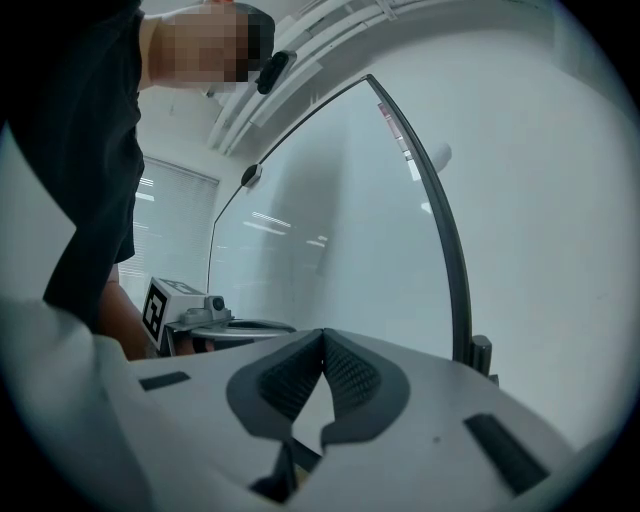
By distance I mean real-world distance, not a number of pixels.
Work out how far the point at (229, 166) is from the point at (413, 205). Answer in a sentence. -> The segment joining the point at (229, 166) and the point at (413, 205) has a length of 1.983 m.
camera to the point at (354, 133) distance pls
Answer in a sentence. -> The point at (354, 133) sits 0.246 m from the camera.
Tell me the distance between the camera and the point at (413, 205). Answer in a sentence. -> The point at (413, 205) has a depth from the camera of 0.169 m.
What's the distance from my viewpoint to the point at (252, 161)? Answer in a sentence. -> The distance from the camera to the point at (252, 161) is 1.657 m.
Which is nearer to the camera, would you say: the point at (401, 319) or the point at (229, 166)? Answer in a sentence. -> Of the point at (401, 319) and the point at (229, 166), the shallower in depth is the point at (401, 319).
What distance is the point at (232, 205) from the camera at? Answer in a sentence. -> The point at (232, 205) sits 0.703 m from the camera.
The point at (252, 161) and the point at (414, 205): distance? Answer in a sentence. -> The estimated distance from the point at (414, 205) to the point at (252, 161) is 2.125 m.
